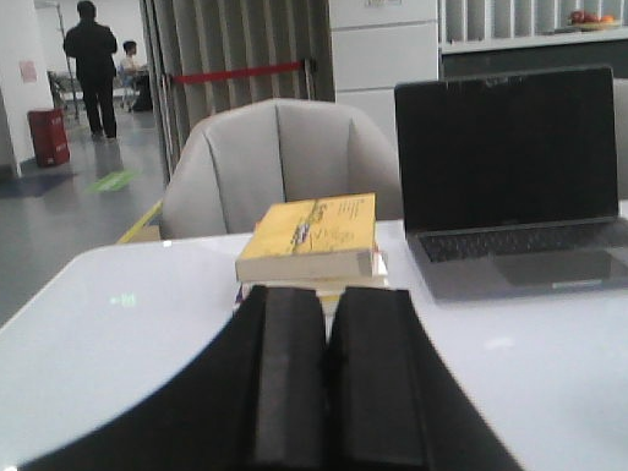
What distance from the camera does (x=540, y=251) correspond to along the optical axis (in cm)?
72.8

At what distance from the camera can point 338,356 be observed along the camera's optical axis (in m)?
0.10

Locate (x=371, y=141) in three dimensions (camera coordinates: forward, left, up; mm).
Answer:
(1168, -113, 185)

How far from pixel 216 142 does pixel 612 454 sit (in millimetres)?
914

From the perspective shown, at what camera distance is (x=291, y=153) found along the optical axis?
3.950ft

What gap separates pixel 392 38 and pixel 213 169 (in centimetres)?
237.3

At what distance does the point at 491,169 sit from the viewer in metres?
0.82

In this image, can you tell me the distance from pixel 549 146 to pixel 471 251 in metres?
0.20

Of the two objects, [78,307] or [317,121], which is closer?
[78,307]

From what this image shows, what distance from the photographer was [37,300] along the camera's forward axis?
753mm

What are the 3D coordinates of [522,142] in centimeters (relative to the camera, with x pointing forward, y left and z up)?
(81.9, -28.8, 12.9)

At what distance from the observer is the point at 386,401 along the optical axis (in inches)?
3.24

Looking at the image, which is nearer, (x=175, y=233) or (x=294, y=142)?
(x=175, y=233)

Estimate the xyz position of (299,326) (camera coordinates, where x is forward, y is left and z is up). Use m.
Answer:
(0.106, 0.003, -0.016)

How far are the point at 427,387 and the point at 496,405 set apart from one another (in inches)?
16.29

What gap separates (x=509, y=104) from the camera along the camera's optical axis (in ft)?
2.66

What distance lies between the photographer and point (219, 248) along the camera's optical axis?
87.3 centimetres

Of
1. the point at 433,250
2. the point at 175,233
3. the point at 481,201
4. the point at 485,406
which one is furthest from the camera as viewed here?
the point at 175,233

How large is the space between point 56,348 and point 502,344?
43.6 cm

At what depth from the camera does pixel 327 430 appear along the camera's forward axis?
0.08 meters

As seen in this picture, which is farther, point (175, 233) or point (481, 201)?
point (175, 233)

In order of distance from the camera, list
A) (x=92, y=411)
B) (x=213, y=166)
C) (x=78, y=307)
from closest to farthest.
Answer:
1. (x=92, y=411)
2. (x=78, y=307)
3. (x=213, y=166)

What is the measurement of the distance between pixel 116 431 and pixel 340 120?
1148 millimetres
